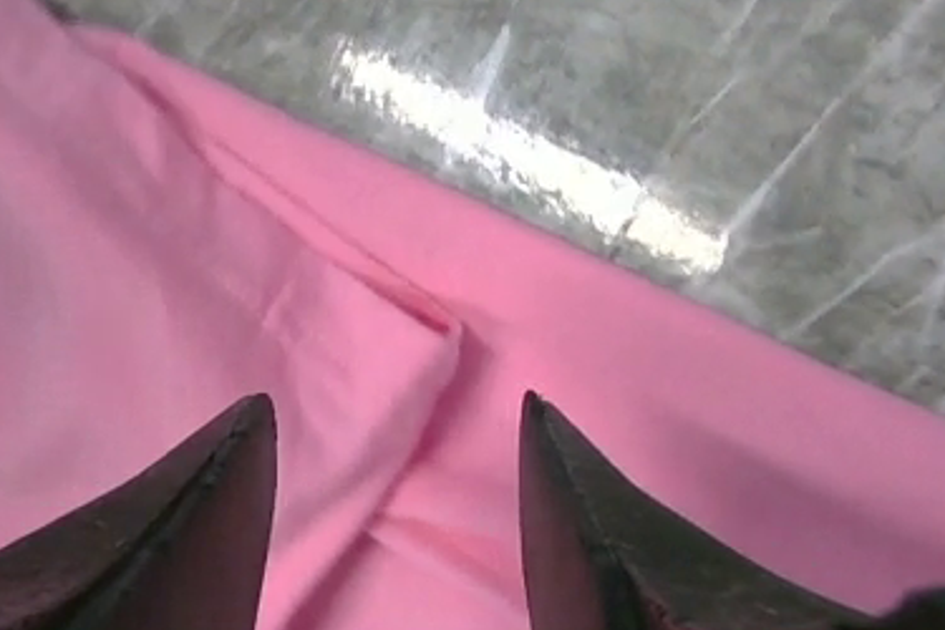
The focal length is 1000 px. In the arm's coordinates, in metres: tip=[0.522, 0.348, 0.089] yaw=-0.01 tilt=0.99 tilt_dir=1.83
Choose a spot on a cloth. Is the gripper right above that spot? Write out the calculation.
Cloth: at (1, 248)
Going straight down, the gripper lands at: (523, 403)
Gap right in the image ≈ -0.128 m
Gap up in the image ≈ 0.036 m
Image right, in the arm's axes = (cos(yaw), sin(yaw)) = (cos(-0.01), sin(-0.01)) = (1.000, -0.010)
Image up, in the arm's axes = (-sin(yaw), cos(yaw)) = (0.010, 1.000)
Move = gap right × image right + gap up × image up = -0.128 × (1.000, -0.010) + 0.036 × (0.010, 1.000) = (-0.128, 0.037) m
Target = tip + move = (0.522, 0.348) + (-0.128, 0.037) = (0.394, 0.385) m
Distance to move = √((-0.128)² + 0.037²) = 0.133 m
Lined up (within 0.02 m)? 0.133 ≥ 0.02, so no
